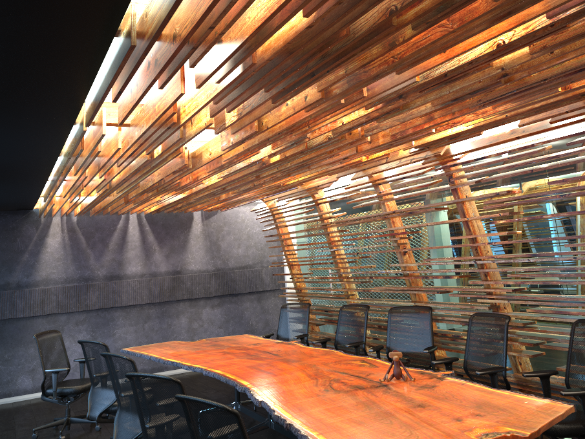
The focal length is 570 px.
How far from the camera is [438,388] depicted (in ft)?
15.4

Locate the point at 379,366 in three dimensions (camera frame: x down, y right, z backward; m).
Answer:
(1.40, 0.84, -5.78)

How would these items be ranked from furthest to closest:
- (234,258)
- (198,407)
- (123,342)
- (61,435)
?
(234,258), (123,342), (61,435), (198,407)

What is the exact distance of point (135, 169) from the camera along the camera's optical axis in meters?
5.81

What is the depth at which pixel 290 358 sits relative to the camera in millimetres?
6640

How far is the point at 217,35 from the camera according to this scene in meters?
2.49

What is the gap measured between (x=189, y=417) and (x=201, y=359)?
377 centimetres

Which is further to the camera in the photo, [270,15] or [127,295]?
[127,295]

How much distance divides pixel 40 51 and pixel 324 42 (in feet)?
4.79

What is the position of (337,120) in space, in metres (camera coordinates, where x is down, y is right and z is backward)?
(-0.79, 0.36, -4.50)

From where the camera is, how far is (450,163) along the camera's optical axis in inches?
236

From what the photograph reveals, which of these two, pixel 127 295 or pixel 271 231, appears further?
pixel 271 231

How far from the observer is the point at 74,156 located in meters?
5.11

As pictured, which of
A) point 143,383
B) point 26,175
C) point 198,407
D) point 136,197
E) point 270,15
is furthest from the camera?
point 136,197

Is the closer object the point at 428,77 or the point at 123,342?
the point at 428,77

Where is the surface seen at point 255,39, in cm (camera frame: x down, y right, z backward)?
(-85, -18, -261)

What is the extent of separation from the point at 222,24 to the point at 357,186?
5156 mm

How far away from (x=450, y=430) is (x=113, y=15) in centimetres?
305

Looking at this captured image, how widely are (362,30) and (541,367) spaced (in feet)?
18.1

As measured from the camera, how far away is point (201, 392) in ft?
30.5

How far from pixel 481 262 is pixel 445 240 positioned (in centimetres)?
211

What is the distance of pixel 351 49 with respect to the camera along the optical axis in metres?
2.76

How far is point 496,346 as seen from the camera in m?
5.56
